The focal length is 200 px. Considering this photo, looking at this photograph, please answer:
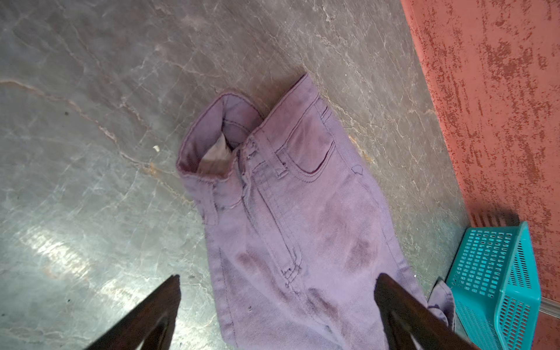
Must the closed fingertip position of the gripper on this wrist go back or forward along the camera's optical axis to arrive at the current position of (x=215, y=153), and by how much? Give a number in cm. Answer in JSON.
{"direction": "forward", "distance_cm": 9.1}

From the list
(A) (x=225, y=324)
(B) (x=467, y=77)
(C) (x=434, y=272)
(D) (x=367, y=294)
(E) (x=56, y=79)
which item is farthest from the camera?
(C) (x=434, y=272)

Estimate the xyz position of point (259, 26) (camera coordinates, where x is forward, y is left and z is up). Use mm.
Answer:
(235, 22, 164)

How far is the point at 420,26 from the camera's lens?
403 millimetres

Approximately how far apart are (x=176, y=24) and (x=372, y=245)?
1.178 feet

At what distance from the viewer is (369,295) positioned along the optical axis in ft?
0.925

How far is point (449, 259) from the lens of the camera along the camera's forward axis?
1.706 ft

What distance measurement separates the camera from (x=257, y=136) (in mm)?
192

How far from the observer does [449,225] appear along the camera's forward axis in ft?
1.668

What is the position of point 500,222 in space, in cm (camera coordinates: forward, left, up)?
(54.6, -61.9, -12.7)

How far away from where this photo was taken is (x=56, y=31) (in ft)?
0.496

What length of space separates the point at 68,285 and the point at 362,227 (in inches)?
13.03

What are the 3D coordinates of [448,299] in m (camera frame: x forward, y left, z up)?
(0.481, -0.420, -0.290)

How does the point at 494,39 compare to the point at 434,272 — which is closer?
the point at 494,39

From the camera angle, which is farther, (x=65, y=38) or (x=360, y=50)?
(x=360, y=50)

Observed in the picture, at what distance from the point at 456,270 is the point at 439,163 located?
26.6cm

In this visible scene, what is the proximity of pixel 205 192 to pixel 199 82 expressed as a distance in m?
0.117

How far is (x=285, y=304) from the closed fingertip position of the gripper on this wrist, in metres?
0.163

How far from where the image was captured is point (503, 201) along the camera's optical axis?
507 millimetres

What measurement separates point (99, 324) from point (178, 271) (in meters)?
0.067

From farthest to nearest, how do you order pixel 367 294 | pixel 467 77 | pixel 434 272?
pixel 434 272 > pixel 467 77 > pixel 367 294

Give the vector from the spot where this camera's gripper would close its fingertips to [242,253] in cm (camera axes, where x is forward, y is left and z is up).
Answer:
(10.7, 3.7, -2.7)

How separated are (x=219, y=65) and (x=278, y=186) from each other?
0.456 feet

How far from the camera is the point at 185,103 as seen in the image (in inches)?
7.76

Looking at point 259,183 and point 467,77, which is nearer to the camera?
point 259,183

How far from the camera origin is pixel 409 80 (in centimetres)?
39.6

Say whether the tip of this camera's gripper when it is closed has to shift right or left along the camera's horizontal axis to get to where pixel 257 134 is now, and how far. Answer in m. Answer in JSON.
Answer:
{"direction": "left", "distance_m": 0.020}
